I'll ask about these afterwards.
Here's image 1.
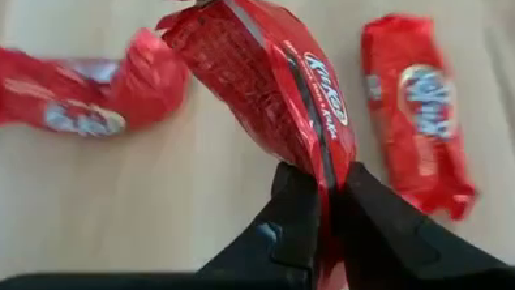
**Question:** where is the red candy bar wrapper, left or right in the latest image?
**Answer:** right

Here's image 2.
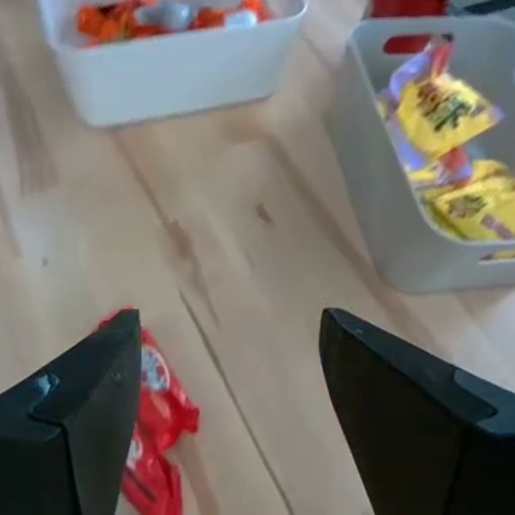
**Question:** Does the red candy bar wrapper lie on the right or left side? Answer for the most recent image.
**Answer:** left

